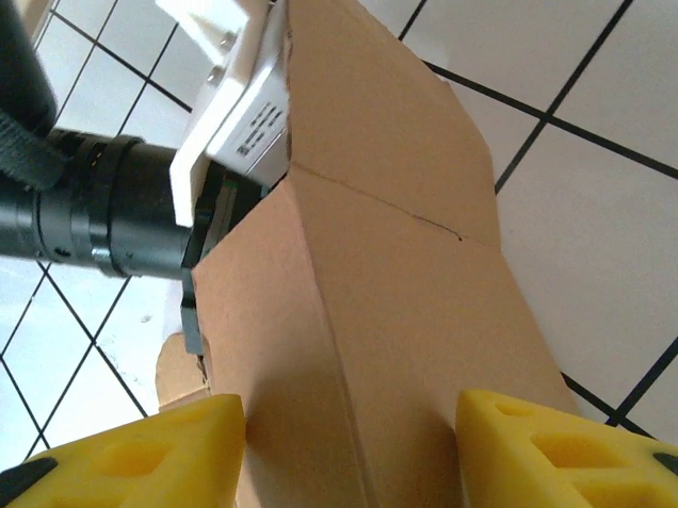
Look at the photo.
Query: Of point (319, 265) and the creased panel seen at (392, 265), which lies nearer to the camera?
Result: point (319, 265)
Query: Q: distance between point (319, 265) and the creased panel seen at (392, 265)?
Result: ~3.0 centimeters
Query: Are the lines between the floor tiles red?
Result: No, the lines between the floor tiles are black.
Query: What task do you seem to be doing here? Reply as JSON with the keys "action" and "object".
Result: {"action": "grasping or handling", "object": "folded brown cardboard"}
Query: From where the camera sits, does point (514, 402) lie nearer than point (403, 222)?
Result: yes
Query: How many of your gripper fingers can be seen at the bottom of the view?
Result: Two fingers
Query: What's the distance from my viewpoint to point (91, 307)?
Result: ~34.9 centimeters
